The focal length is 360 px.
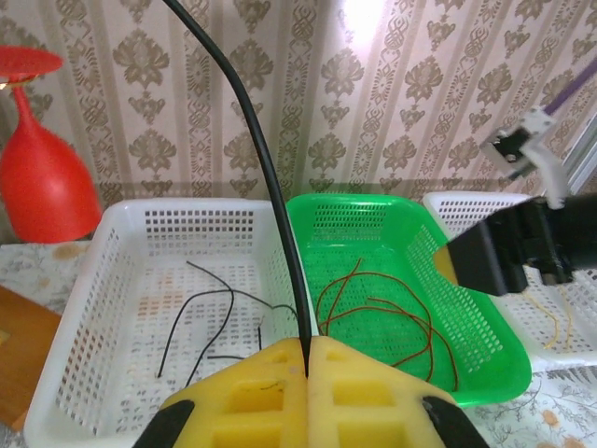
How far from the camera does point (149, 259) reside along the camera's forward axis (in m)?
0.575

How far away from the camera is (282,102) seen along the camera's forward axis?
0.556 m

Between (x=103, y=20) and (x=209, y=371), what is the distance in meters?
0.453

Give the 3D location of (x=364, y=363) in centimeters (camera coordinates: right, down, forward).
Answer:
(1.3, 2.9, 7.7)

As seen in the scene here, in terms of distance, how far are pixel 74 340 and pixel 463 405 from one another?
0.404 m

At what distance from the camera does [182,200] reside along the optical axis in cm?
55.5

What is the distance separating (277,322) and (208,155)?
0.934ft

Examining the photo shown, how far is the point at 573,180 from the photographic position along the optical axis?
2.561 feet

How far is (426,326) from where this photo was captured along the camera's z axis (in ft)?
1.828

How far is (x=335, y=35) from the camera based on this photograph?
0.512 metres

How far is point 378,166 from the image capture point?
676 mm

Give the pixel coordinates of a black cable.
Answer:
(280,205)

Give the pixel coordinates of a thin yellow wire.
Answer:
(557, 328)

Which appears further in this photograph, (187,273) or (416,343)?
(187,273)

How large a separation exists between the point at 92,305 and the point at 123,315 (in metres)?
0.075

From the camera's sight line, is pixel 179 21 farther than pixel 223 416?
Yes

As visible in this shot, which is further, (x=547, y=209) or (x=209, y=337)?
(x=209, y=337)

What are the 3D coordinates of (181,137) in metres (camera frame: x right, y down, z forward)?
(-0.184, -0.133, 0.554)

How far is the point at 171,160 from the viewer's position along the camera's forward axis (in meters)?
0.573
